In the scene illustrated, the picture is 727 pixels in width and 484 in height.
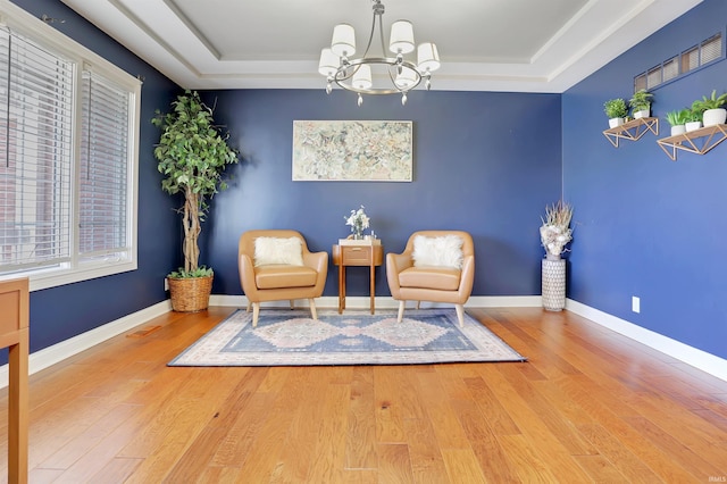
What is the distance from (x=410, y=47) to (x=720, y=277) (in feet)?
8.10

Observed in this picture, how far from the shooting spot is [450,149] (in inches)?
166

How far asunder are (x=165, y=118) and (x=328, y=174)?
1.74 metres

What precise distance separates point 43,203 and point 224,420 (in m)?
1.92

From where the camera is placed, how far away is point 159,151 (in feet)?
11.7

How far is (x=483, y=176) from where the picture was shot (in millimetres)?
4223

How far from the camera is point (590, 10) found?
8.86 ft

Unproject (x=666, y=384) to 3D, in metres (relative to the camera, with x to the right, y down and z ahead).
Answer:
(1.77, 0.83, 2.15)

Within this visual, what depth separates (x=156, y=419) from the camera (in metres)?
1.72

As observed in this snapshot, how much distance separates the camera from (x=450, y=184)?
4.22 metres

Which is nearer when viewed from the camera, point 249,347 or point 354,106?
point 249,347

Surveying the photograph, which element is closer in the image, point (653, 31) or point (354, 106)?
point (653, 31)

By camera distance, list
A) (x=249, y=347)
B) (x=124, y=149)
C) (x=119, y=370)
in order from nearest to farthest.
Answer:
(x=119, y=370)
(x=249, y=347)
(x=124, y=149)

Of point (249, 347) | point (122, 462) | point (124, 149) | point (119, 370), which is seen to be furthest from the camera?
point (124, 149)

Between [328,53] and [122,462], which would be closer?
[122,462]

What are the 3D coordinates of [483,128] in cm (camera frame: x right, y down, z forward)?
(137, -129, 421)

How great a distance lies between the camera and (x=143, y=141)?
136 inches

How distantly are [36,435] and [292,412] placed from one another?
1.07m

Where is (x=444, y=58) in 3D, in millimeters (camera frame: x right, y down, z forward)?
(786, -1775, 3564)

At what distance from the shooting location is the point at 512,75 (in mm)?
3875

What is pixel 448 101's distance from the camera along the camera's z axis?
4.20 meters

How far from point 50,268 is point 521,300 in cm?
432

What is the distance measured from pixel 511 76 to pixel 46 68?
397cm
